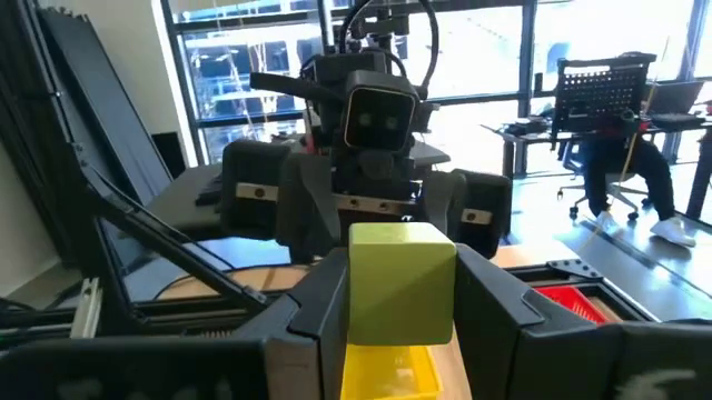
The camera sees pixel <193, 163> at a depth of 334.8 centimetres.
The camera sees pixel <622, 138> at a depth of 214.2 centimetres.
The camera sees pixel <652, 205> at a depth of 265.7 centimetres.
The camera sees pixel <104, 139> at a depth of 246.5 centimetres.
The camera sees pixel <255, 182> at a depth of 22.6 centimetres.
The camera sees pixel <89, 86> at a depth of 242.0 centimetres.
